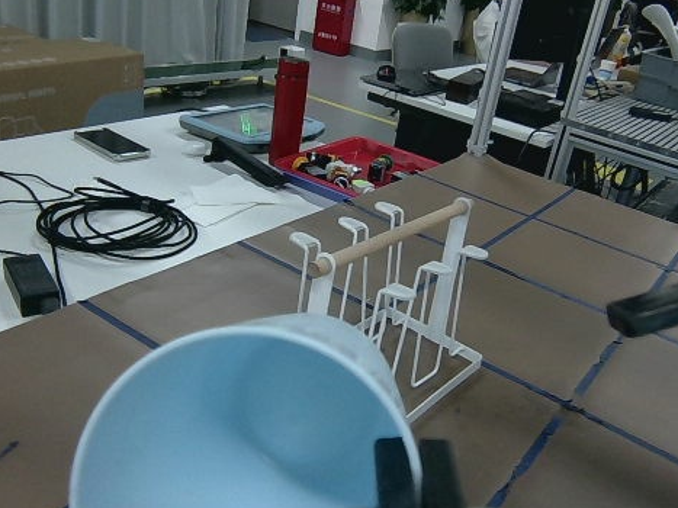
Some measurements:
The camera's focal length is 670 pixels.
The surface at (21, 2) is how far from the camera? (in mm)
3515 millimetres.
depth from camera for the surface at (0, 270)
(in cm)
92 centimetres.
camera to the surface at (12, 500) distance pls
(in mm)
506 millimetres.
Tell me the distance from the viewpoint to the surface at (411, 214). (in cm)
110 centimetres.
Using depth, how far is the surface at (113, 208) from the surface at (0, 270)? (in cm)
24 centimetres.
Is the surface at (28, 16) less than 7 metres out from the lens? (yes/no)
Yes.
